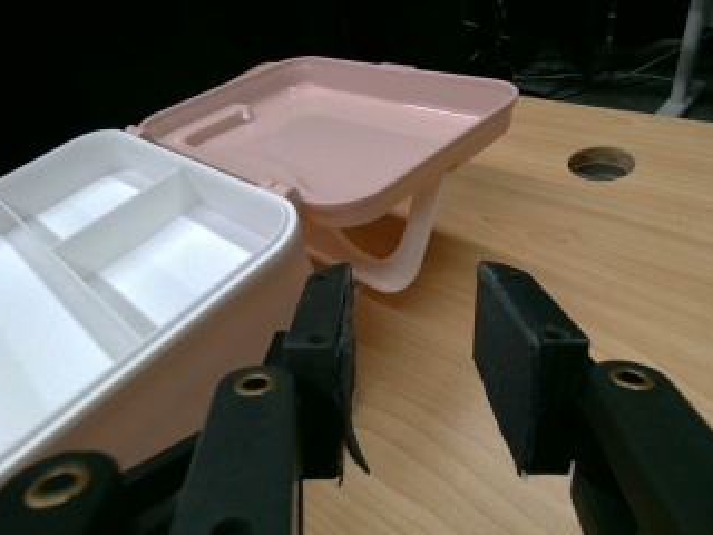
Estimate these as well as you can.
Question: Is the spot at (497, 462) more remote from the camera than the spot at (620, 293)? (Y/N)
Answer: N

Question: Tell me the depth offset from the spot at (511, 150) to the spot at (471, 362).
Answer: -14.5 cm

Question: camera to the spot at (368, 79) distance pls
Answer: 36.1 cm

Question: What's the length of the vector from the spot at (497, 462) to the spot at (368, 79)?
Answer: 27.5 cm

